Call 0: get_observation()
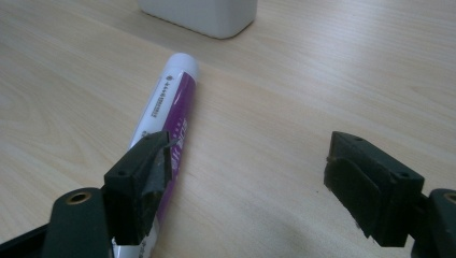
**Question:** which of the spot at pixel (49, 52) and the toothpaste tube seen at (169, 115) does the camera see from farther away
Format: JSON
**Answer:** {"answer": "spot at pixel (49, 52)"}

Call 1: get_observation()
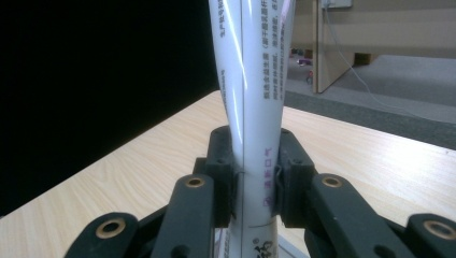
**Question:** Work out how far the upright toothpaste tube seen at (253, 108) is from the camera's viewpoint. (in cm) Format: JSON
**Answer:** {"answer_cm": 8.0}

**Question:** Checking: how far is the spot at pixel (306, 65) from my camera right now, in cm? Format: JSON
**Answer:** {"answer_cm": 222.0}

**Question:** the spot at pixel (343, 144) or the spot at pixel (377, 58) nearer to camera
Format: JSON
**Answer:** {"answer": "spot at pixel (343, 144)"}

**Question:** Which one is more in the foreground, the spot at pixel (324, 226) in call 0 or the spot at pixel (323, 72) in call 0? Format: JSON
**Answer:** {"answer": "spot at pixel (324, 226) in call 0"}

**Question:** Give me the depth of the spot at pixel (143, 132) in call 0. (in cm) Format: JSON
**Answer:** {"answer_cm": 13.0}

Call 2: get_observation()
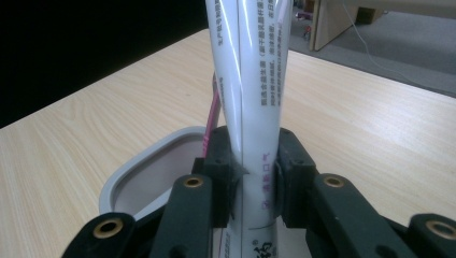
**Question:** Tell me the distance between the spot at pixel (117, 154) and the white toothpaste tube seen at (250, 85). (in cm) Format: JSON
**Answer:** {"answer_cm": 27.1}

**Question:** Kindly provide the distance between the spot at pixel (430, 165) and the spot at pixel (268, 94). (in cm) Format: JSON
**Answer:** {"answer_cm": 25.4}

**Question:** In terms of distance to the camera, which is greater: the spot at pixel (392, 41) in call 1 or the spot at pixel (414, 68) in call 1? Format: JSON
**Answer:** {"answer": "spot at pixel (414, 68) in call 1"}

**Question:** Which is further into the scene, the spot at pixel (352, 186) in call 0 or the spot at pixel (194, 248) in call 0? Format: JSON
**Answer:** {"answer": "spot at pixel (194, 248) in call 0"}

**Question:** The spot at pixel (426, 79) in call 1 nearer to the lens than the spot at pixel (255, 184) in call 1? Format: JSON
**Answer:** {"answer": false}

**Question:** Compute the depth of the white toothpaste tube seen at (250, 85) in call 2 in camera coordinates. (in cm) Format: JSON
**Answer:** {"answer_cm": 7.9}

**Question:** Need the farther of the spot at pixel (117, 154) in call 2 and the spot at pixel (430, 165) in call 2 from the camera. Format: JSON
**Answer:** {"answer": "spot at pixel (117, 154) in call 2"}

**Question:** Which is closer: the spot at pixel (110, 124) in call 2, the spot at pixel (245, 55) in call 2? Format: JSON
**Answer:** {"answer": "spot at pixel (245, 55) in call 2"}

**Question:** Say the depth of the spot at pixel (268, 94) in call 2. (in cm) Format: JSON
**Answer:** {"answer_cm": 8.0}

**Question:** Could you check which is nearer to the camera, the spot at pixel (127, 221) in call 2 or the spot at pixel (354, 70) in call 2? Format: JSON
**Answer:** {"answer": "spot at pixel (127, 221) in call 2"}

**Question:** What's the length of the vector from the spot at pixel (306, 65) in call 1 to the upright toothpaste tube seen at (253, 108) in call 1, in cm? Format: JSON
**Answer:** {"answer_cm": 234.1}

